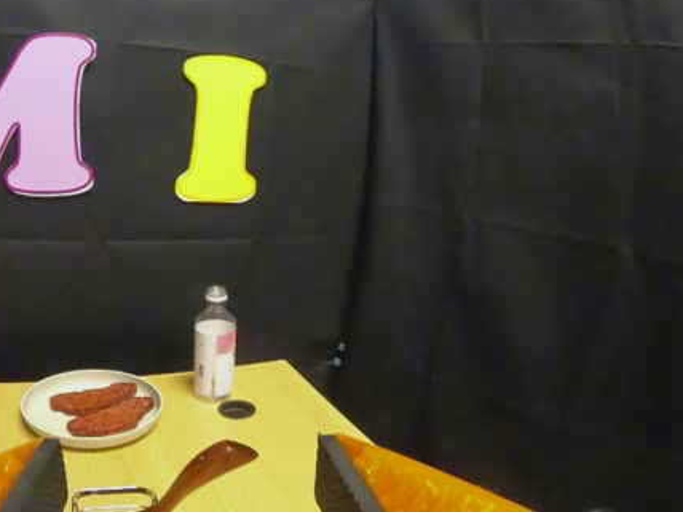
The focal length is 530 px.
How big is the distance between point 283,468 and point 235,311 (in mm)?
478

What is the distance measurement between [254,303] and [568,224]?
63.3 cm

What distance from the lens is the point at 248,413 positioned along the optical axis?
701 millimetres

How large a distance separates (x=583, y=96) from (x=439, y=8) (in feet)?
1.35

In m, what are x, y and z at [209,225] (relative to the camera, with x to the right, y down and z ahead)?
(-0.244, -0.063, 0.932)

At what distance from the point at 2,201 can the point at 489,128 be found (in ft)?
2.98

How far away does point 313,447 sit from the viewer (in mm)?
636

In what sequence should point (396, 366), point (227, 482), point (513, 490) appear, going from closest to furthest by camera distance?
point (227, 482), point (513, 490), point (396, 366)

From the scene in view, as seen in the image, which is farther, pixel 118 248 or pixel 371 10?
pixel 371 10

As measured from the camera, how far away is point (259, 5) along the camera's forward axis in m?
0.91

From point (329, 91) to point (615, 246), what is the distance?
66.8cm

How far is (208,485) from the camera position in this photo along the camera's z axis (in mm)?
526

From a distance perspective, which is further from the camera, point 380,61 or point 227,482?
point 380,61

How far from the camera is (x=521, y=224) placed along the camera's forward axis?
0.93 metres

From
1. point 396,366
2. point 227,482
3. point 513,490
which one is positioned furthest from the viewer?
point 396,366

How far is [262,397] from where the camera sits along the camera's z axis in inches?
29.65

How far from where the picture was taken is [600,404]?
800mm

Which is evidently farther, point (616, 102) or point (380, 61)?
point (380, 61)

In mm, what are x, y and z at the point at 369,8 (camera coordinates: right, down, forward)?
(101, -640, 1075)

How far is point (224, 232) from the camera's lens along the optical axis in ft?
3.13

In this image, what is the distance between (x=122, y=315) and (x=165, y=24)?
0.61 meters

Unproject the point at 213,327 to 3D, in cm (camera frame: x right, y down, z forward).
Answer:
(-17.5, 11.5, 69.5)

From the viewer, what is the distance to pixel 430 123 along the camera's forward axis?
41.59 inches
